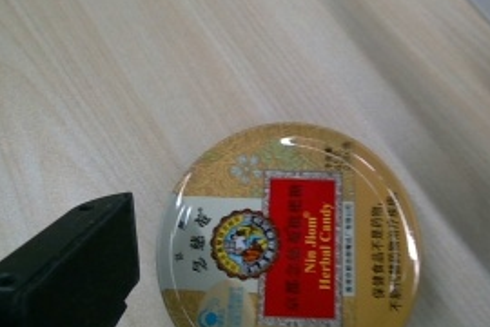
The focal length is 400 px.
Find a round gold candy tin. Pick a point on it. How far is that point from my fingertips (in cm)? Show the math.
Where the fingertips would meet: pixel (313, 200), depth ≈ 11.2 cm
Round gold candy tin: pixel (289, 253), depth ≈ 10.3 cm
Ahead = object depth − fingertip depth = 10.3 − 11.2 = -0.9 cm
Right of the fingertips ≈ -0.7 cm
Down from the fingertips ≈ 1.3 cm
Total distance = √(ahead² + right² + down²) = √((-0.9)² + (-0.7)² + 1.3²) = 1.7 cm
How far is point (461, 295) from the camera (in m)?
0.122
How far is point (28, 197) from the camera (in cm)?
13.3
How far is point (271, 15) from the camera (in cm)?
15.0
